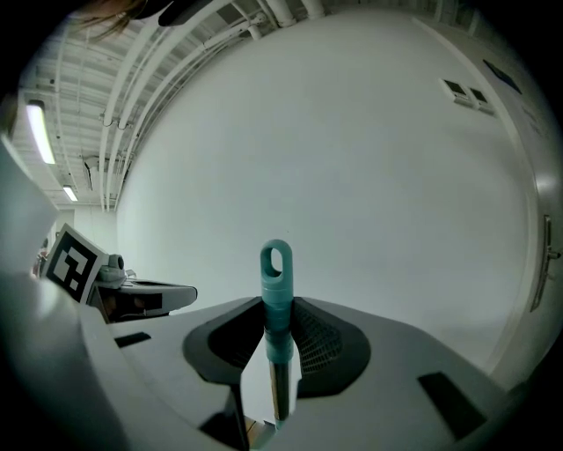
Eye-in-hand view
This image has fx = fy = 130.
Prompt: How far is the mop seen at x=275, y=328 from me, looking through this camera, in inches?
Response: 4 in

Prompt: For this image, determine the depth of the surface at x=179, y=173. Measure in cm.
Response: 44 cm

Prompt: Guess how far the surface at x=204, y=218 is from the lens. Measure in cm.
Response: 38 cm

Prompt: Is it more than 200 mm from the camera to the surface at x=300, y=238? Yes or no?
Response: yes

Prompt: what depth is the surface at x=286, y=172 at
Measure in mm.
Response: 283 mm

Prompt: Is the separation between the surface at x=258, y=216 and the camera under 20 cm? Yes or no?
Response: no

